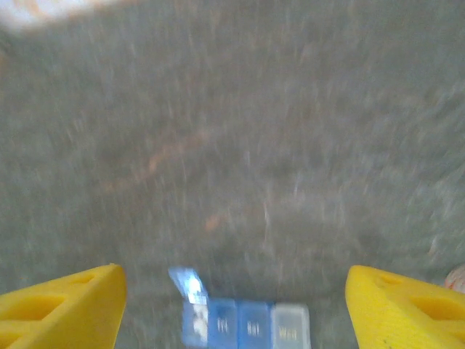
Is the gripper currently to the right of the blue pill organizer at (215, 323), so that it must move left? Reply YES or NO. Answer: YES
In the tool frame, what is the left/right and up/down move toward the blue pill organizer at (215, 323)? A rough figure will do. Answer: It's 2 centimetres to the left and 16 centimetres down in the gripper's frame.
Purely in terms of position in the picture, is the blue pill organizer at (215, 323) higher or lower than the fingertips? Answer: In the picture, the blue pill organizer at (215, 323) appears lower than the fingertips.
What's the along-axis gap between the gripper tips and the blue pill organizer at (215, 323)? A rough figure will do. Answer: It's 10 centimetres.
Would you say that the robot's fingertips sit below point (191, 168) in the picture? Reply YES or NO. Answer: YES.
